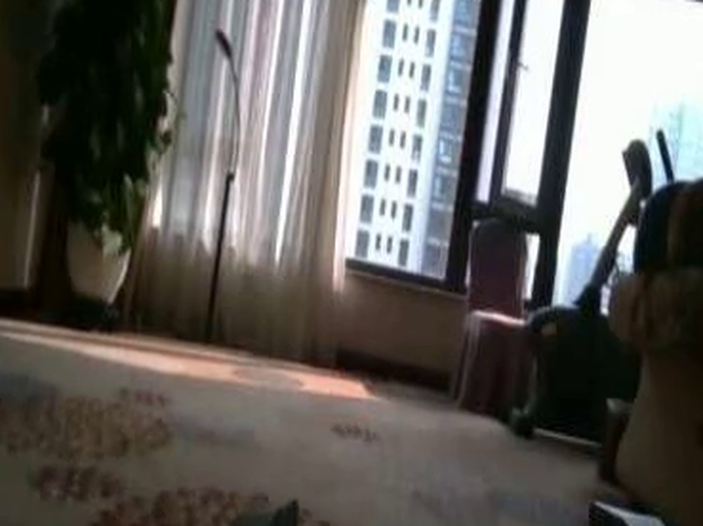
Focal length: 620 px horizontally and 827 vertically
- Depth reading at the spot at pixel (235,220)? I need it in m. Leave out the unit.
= 4.04
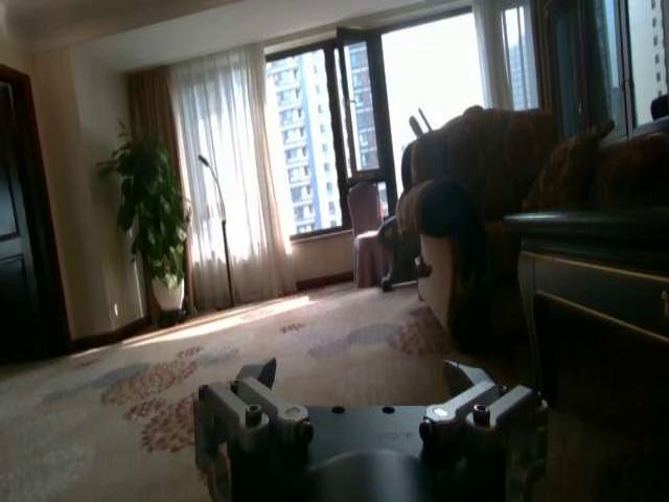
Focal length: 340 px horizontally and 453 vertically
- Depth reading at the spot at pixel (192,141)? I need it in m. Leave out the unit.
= 4.28
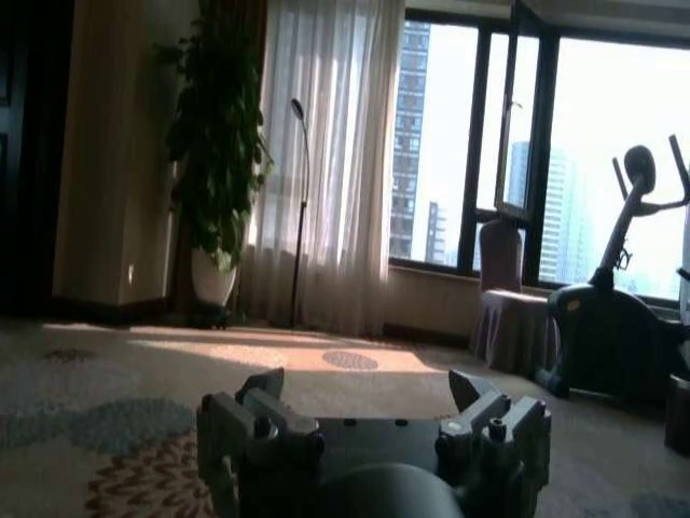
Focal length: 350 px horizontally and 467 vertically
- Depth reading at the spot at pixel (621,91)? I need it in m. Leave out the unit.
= 3.18
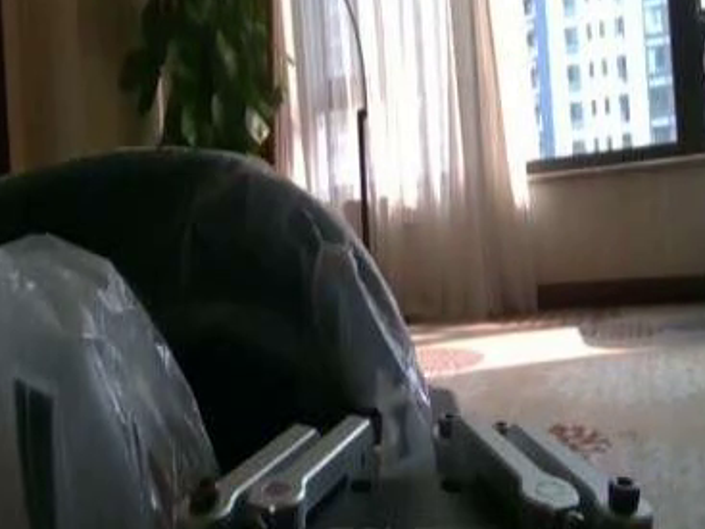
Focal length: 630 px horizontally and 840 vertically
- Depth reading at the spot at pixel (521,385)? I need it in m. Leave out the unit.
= 1.81
